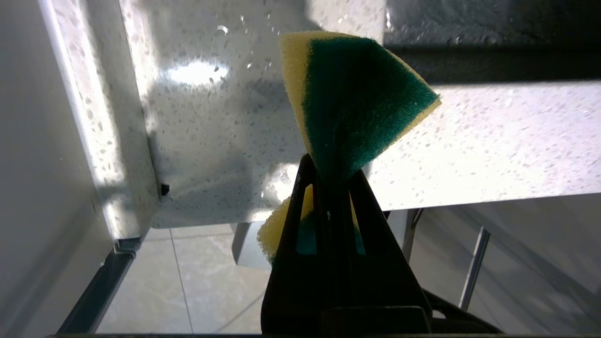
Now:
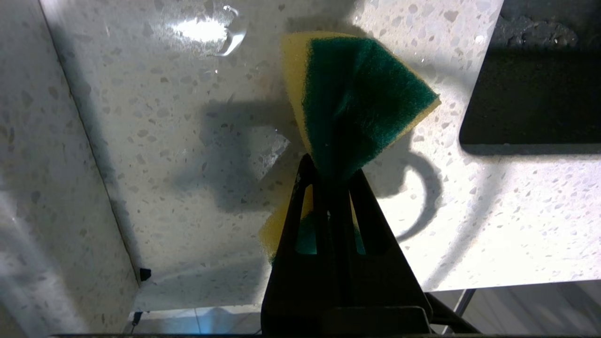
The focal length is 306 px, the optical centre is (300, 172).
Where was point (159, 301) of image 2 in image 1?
[174, 217]
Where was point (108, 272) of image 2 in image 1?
[142, 169]
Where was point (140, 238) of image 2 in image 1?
[163, 155]
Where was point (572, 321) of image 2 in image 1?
[557, 304]
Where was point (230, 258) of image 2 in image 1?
[228, 175]
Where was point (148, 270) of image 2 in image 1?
[167, 186]
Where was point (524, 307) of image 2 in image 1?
[515, 300]
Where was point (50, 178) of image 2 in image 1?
[116, 82]
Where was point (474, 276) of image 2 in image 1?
[420, 194]
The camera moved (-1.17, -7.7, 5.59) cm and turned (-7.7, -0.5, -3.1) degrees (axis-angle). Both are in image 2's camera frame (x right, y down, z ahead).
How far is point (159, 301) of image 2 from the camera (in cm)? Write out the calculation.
In image 1: (174, 217)
Lens distortion: small
Without the rotation = (174, 217) rotated by (7.7, 0.5, 3.1) degrees = (177, 169)
Shift in y = 169 − 301 = -132 px
Pixels from centre = 169 − 172 = -3 px
Depth = (focal length × move down − pixels from centre × move ahead) / shift = (306 × (-7.7) − (-3) × 5.59) / (-132) = (-2356.2 − (-16.77)) / (-132) = -2339.43 / (-132) = 17.7 cm
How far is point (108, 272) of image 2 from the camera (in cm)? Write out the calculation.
In image 1: (142, 169)
Lens distortion: small
Without the rotation = (142, 169) rotated by (7.7, 0.5, 3.1) degrees = (145, 119)
Shift in y = 119 − 272 = -153 px
Pixels from centre = 119 − 172 = -53 px
Depth = (focal length × move down − pixels from centre × move ahead) / shift = (306 × (-7.7) − (-53) × 5.59) / (-153) = (-2356.2 − (-296.27)) / (-153) = -2059.93 / (-153) = 13.5 cm
